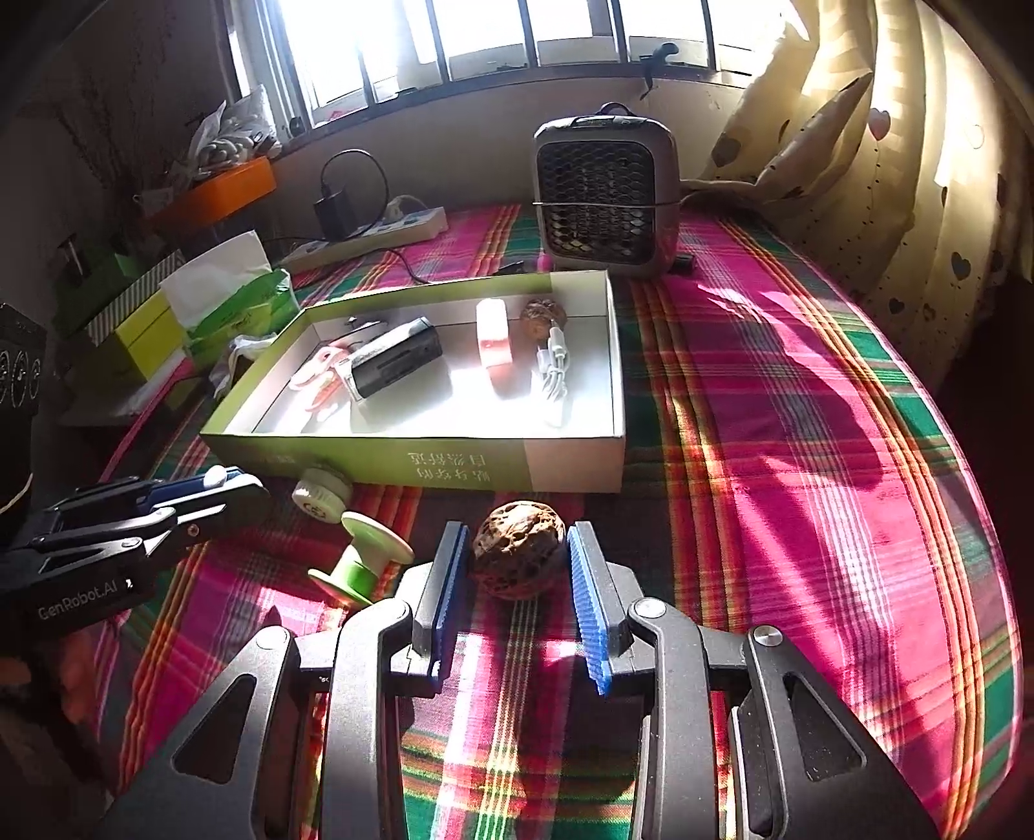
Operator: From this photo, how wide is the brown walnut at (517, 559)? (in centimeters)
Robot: about 2.7 cm
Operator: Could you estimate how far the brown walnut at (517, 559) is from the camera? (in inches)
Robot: about 4.2 in
